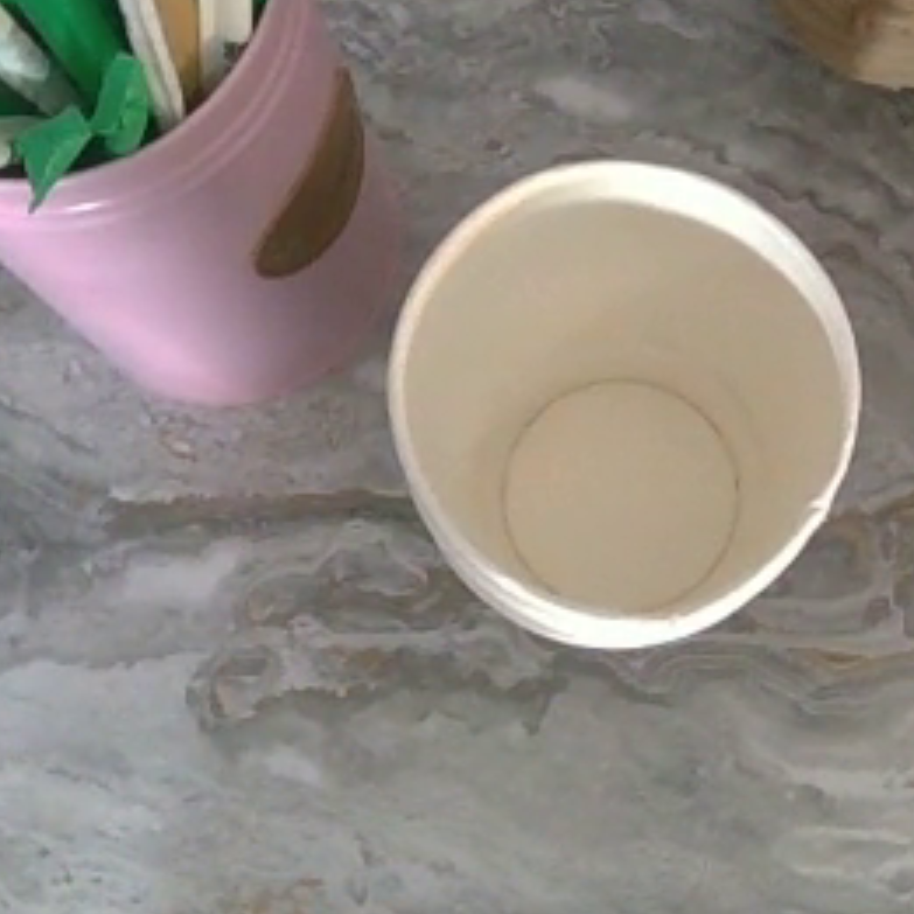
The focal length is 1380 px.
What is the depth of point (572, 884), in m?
0.372
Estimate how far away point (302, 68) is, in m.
0.312
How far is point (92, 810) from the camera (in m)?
0.384
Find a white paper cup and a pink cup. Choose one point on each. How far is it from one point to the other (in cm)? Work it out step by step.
White paper cup: at (625, 379), depth ~ 36.2 cm
Pink cup: at (218, 260), depth ~ 33.1 cm
Gap in the image plane ~ 10.3 cm
Depth gap = 36.2 - 33.1 = 3.1 cm
Straight-line distance = sqrt(gap in the image plane**2 + depth gap**2) = sqrt(10.3**2 + 3.1**2) = 10.8 cm
